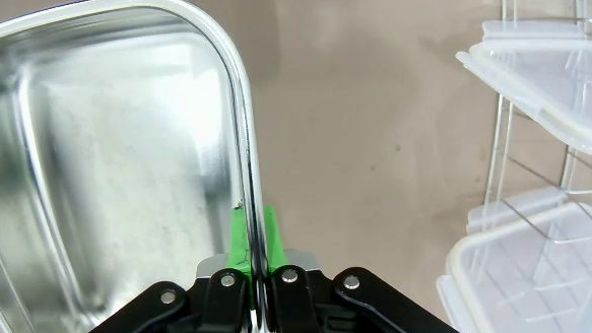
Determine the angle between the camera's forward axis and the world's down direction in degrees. 20
